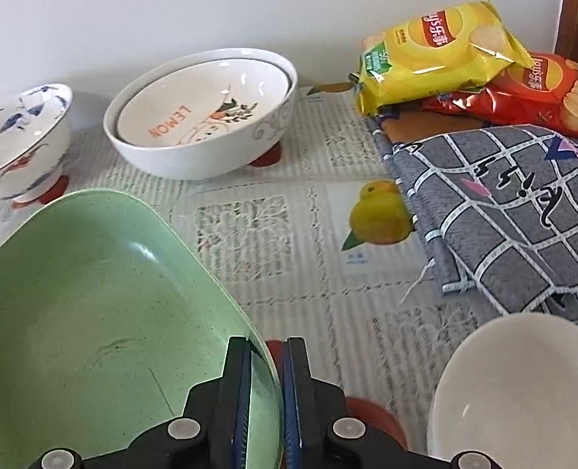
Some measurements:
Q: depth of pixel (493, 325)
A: about 7.7 in
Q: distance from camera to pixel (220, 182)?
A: about 14.8 in
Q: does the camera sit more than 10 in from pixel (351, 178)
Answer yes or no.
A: yes
